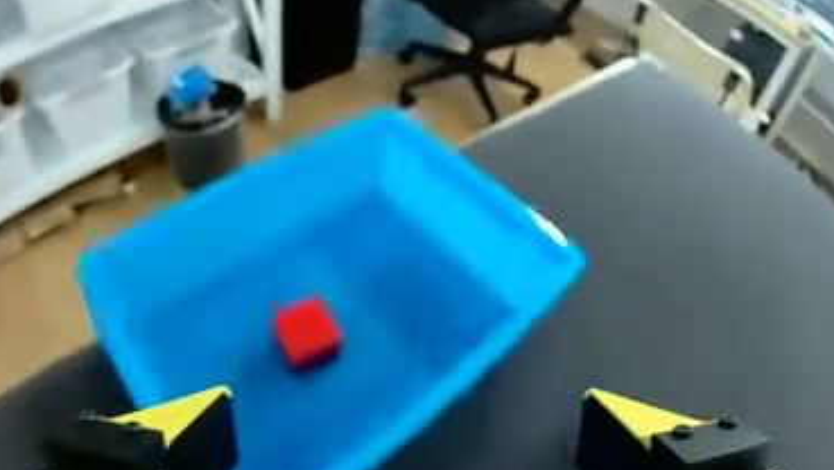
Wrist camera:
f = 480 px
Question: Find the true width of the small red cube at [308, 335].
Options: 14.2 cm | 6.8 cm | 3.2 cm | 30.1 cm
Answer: 3.2 cm

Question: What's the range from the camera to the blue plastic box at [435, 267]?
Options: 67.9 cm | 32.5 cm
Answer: 32.5 cm

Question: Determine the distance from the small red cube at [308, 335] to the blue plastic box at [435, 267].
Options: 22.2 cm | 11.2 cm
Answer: 11.2 cm

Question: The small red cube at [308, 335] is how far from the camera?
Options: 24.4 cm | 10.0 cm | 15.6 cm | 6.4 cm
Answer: 24.4 cm

